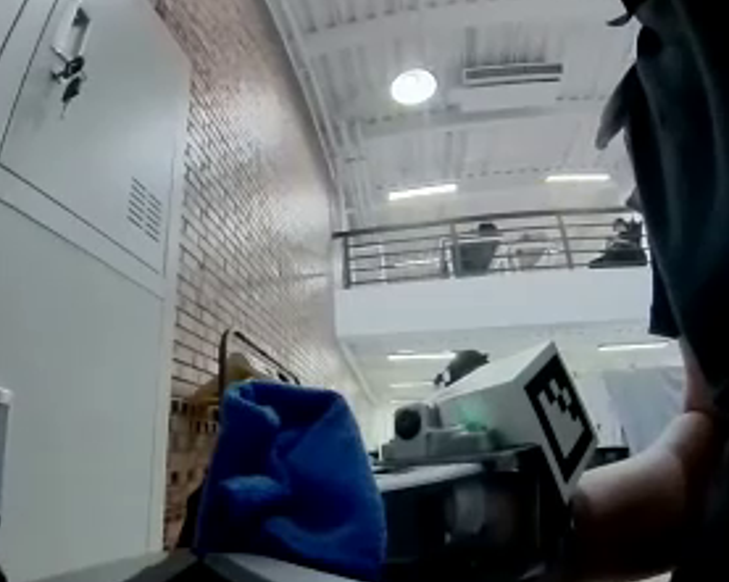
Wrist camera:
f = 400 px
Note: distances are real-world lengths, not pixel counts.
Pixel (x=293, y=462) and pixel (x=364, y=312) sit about 196.5 inches from each other.
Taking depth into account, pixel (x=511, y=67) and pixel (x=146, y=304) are 221.0 inches apart.
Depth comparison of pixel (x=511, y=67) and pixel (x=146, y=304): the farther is pixel (x=511, y=67).
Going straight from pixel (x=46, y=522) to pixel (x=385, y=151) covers 225.8 inches.
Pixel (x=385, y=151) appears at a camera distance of 218.1 inches.
